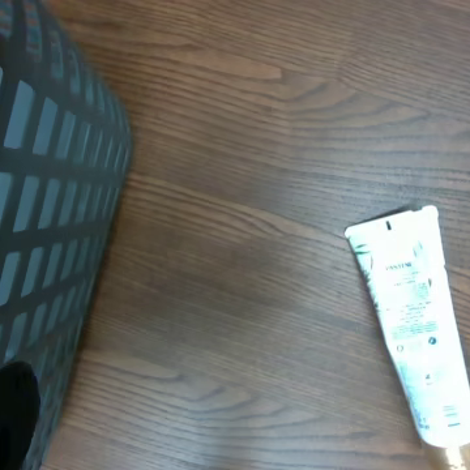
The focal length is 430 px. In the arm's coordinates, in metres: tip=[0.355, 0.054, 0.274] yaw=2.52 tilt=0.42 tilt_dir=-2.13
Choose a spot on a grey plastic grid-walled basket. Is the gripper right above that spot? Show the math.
Grey plastic grid-walled basket: pixel (11, 208)
Spot straight below the gripper: (260, 263)
Offset right in the image ≈ -0.104 m
Offset up in the image ≈ 0.042 m
Image right, in the arm's axes = (cos(yaw), sin(yaw)) = (cos(2.52), sin(2.52)) = (-0.813, 0.582)
Image up, in the arm's axes = (-sin(yaw), cos(yaw)) = (-0.582, -0.813)
Move = offset right * image right + offset up * image up = -0.104 * (-0.813, 0.582) + 0.042 * (-0.582, -0.813) = (0.060, -0.095) m
Goal = tip + move = (0.355, 0.054) + (0.060, -0.095) = (0.415, -0.041) m
Length of the move = sqrt(0.060^2 + (-0.095)^2) = 0.112 m
Lined up (within 0.02 m)? 0.112 >= 0.02, so no
